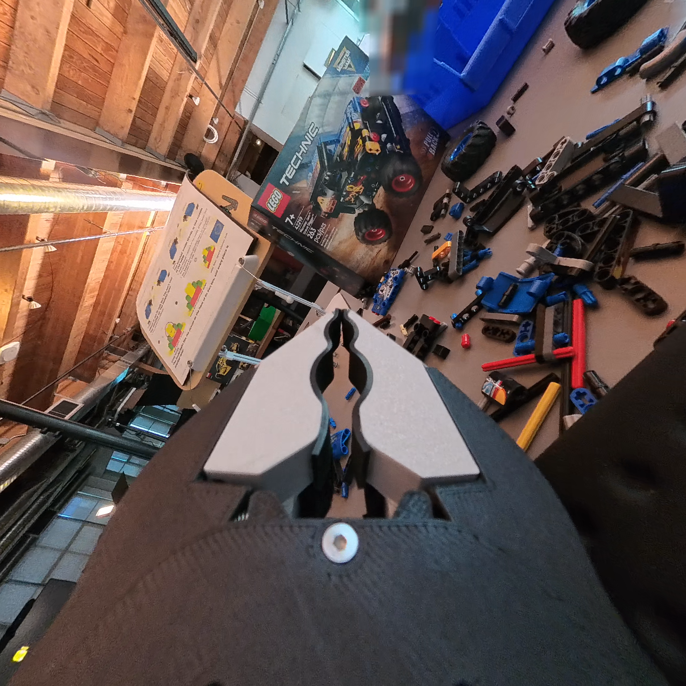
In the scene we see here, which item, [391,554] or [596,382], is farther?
[596,382]

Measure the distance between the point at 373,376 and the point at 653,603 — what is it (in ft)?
0.29

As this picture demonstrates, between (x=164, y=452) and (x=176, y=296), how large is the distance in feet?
1.69

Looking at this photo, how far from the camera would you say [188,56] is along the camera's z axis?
3775 millimetres

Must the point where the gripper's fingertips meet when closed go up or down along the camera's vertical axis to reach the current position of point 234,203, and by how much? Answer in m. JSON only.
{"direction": "up", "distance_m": 0.204}

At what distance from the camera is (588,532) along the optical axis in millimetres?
86

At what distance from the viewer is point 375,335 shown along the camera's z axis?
0.11m

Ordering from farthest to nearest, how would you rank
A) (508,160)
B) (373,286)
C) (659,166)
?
1. (373,286)
2. (508,160)
3. (659,166)

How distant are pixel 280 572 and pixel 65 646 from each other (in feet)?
0.10

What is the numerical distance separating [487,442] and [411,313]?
0.23m

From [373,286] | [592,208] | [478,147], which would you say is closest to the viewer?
[592,208]

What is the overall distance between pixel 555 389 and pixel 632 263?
0.07 meters

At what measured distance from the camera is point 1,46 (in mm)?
2291

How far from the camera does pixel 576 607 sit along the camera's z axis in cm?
4.5

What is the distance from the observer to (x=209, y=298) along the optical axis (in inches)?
18.14

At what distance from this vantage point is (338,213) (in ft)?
1.21

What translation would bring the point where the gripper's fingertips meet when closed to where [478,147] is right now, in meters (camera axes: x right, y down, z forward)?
(0.137, -0.182, 0.140)

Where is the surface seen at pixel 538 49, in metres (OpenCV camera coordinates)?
(0.213, -0.319, 0.312)

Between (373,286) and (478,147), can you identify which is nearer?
(478,147)

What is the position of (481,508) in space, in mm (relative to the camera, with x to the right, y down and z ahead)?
(28, 33, 58)

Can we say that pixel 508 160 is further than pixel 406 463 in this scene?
Yes

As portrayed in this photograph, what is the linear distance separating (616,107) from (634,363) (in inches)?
7.19

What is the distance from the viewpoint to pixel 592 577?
4.9 centimetres

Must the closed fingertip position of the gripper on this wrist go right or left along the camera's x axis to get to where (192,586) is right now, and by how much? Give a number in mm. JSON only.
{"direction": "left", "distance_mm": 23}

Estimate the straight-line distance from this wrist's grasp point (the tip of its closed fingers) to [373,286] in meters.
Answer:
0.25

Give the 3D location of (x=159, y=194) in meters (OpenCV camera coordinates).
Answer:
(-2.701, -2.182, 4.229)

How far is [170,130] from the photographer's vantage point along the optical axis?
4.63 metres
